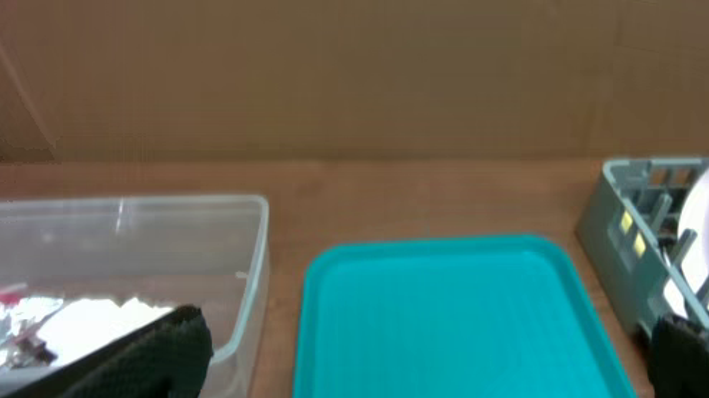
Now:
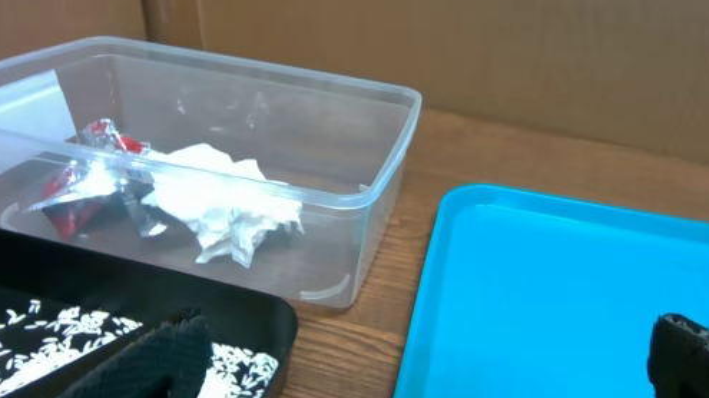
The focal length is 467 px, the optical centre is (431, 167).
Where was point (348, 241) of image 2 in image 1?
[227, 371]
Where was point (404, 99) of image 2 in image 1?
[254, 205]
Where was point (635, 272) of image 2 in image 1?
[460, 295]
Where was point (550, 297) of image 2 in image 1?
[397, 339]
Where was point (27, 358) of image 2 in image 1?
out of view
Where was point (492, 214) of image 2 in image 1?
[350, 270]
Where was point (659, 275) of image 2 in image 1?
[478, 293]
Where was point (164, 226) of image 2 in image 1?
hidden
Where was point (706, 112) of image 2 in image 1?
[516, 122]
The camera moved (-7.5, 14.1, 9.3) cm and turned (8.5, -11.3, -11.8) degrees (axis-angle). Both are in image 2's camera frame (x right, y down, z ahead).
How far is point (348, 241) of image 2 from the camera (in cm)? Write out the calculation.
Match in image 1: (227, 371)
Lens distortion: small
Corrected for the turn = (227, 371) rotated by (-8.5, 11.3, 11.8) degrees = (275, 402)
Shift in y = 402 - 241 = 161 px
Pixels from centre = 402 - 167 = 235 px
Depth = (focal length · move down - pixels from centre · move ahead) / shift = (467 · 14.1 - 235 · 9.3) / 161 = (6584.7 - 2185.5) / 161 = 4399.2 / 161 = 27.3 cm
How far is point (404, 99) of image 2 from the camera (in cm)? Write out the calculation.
Match in image 1: (254, 205)
Lens distortion: small
Corrected for the turn = (254, 205) rotated by (-8.5, 11.3, 11.8) degrees = (340, 245)
Shift in y = 245 - 99 = 146 px
Pixels from centre = 245 - 167 = 78 px
Depth = (focal length · move down - pixels from centre · move ahead) / shift = (467 · 14.1 - 78 · 9.3) / 146 = (6584.7 - 725.4) / 146 = 5859.3 / 146 = 40.1 cm
